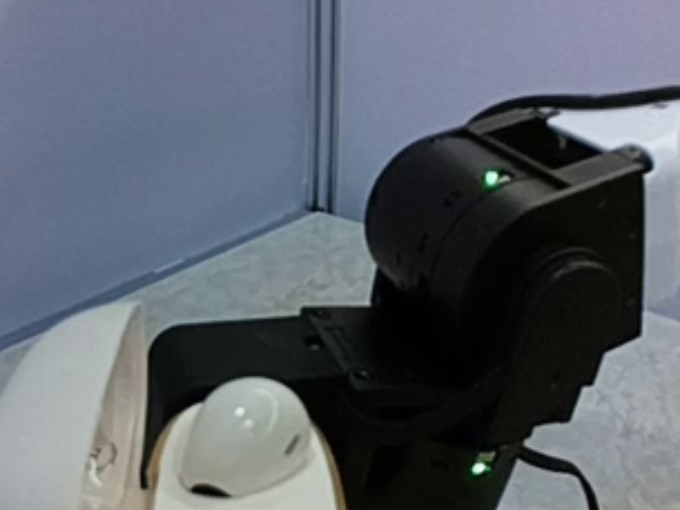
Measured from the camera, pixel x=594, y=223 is 20.2 centimetres away.
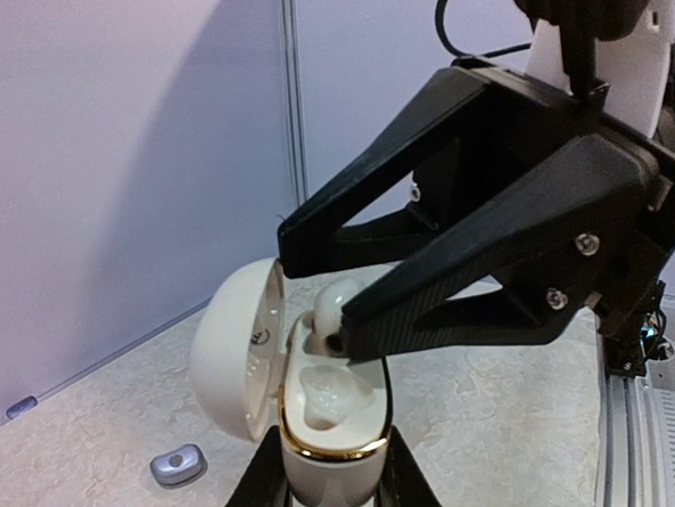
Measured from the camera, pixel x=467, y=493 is 33.1 centimetres away.
